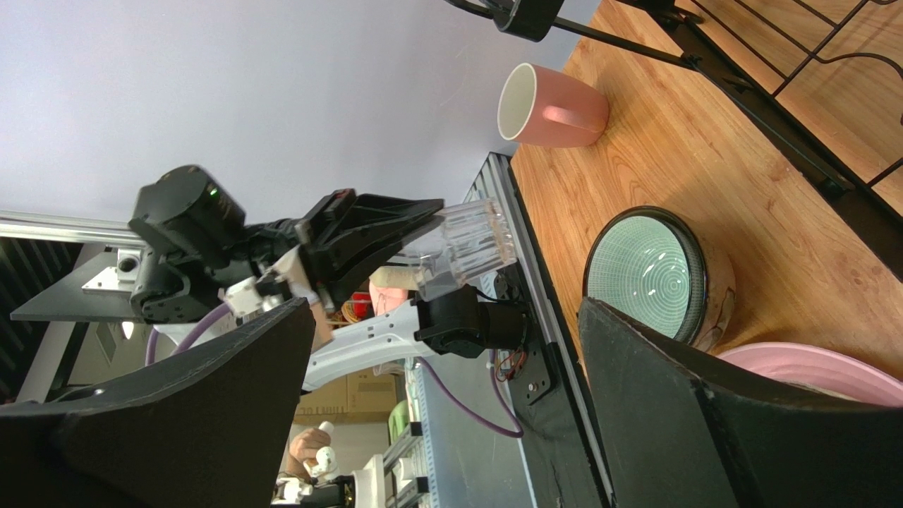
When the dish rack near <829, 180> and the matte pink ceramic mug near <553, 108> are compared by distance to the camera, the closer is the dish rack.
The maximum extent of the matte pink ceramic mug near <553, 108> is roughly 12.2 centimetres.
The breadth of the matte pink ceramic mug near <553, 108> is about 7.7 centimetres.
